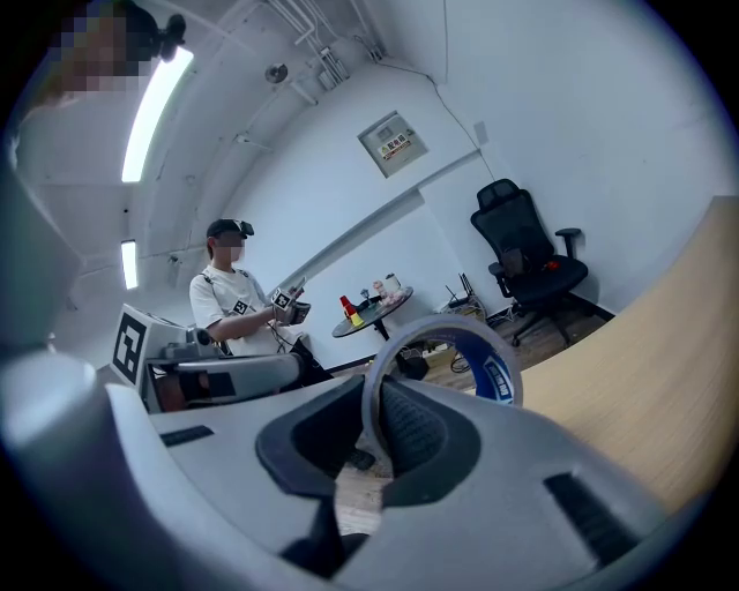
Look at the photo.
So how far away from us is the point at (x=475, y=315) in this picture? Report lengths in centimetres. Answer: Estimated at 141.0 centimetres.
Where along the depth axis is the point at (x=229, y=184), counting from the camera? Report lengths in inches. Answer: That's 74.6 inches.
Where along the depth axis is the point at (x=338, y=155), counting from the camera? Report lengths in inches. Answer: I'd say 60.4 inches.
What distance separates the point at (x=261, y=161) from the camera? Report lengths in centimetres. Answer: Somewhere near 181.9 centimetres.
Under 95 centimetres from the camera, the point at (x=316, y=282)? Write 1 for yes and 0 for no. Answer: 0
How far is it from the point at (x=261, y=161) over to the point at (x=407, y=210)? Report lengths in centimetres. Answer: Somewhere around 211.7 centimetres.
